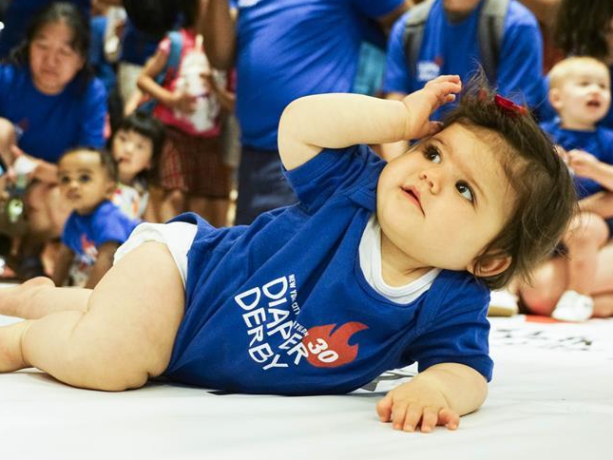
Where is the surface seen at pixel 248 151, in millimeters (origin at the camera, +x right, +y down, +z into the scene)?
(-225, -304, 3370)

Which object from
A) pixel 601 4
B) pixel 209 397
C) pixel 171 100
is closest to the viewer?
pixel 209 397

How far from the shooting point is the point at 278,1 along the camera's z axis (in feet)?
10.5

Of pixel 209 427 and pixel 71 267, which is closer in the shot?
pixel 209 427

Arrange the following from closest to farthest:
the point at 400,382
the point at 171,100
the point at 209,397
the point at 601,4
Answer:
1. the point at 209,397
2. the point at 400,382
3. the point at 601,4
4. the point at 171,100

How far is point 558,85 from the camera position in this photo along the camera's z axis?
2853 millimetres

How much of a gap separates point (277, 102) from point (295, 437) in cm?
235

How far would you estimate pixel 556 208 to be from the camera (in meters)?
1.14

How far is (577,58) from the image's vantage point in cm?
287

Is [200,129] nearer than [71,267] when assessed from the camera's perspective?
No

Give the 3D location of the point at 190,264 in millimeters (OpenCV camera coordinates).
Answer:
(-165, 49, 1230)

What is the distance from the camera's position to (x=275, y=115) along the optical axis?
3202mm

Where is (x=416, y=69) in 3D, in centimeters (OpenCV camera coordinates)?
(38, -56, 303)

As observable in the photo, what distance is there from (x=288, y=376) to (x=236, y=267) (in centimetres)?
17

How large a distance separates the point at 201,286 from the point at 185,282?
3cm

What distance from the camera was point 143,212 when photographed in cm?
364

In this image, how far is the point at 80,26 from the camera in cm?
360

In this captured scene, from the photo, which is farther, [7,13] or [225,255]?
[7,13]

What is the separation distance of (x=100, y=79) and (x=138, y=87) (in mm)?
330

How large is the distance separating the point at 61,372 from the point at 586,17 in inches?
93.8

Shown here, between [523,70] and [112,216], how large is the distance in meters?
1.49

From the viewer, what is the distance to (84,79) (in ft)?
12.4

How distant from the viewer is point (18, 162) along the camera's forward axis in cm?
360
